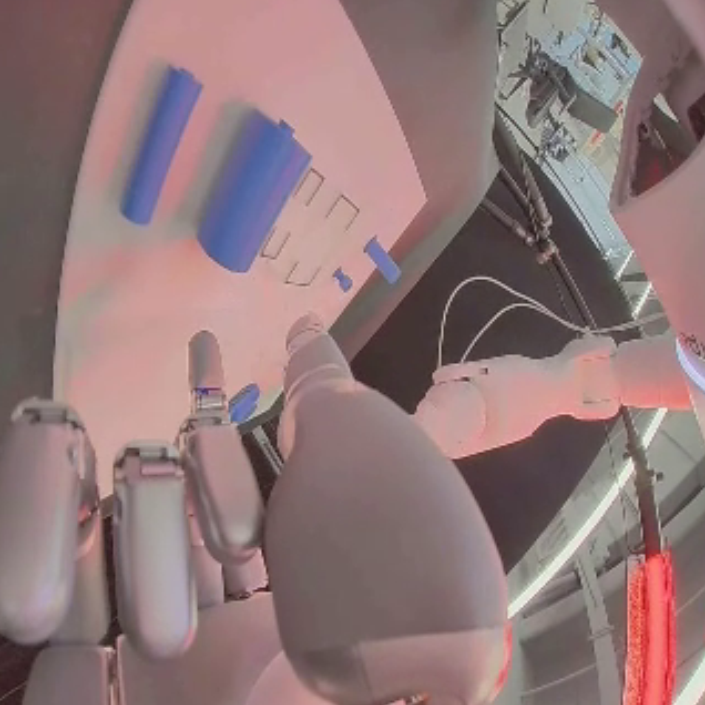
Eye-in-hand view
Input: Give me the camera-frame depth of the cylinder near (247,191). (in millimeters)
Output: about 128 millimeters
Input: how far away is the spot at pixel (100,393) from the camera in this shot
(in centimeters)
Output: about 14.6 centimeters
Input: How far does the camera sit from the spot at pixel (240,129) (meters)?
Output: about 0.123 meters
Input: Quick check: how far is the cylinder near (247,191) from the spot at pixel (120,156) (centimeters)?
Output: about 5.7 centimeters
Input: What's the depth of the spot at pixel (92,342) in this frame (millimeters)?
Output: about 120 millimeters
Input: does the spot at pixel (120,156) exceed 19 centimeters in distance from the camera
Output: no
